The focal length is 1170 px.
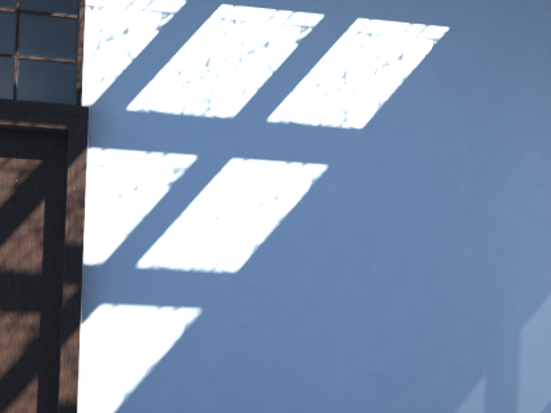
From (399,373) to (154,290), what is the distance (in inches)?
57.8

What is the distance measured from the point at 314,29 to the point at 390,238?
4.13ft

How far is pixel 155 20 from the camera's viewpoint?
6781mm

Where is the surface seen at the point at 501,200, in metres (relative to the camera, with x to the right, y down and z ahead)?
(1.33, -0.04, 6.88)

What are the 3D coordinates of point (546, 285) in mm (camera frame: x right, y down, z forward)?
(1606, 458, 6859)

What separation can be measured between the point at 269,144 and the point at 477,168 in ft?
4.01

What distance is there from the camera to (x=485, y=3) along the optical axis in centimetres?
698

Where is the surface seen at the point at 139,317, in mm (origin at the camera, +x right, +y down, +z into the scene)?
(-747, 617, 6613)

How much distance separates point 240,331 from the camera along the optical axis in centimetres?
666

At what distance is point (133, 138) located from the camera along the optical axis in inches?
264

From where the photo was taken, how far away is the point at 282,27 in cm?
685

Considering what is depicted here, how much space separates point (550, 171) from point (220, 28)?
6.81ft

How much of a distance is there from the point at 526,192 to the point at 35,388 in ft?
9.91

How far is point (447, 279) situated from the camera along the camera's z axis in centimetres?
680

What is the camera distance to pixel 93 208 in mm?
6646

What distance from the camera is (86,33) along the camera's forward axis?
22.1 ft

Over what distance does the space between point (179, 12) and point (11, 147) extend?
1.18m

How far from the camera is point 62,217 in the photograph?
6.68 metres
